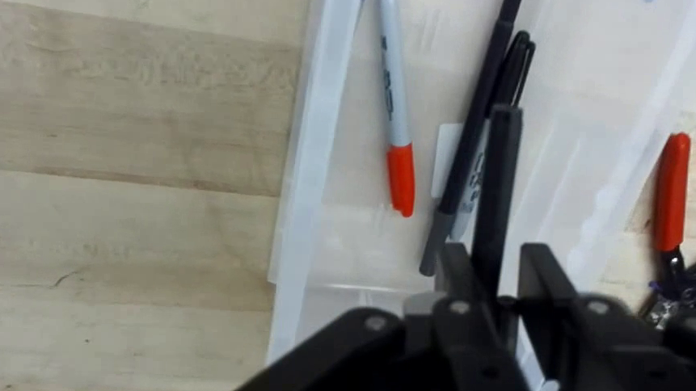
Estimate the real-world distance between pixel column 367, row 105 and the black pen at column 500, row 181.

193 millimetres

Can you see a long dark pen? Reply YES or NO.

YES

At which pixel can you see an orange-capped marker, and how far away, in mm?

column 394, row 84, 327 millimetres

please estimate depth for pixel column 569, row 310

130 millimetres

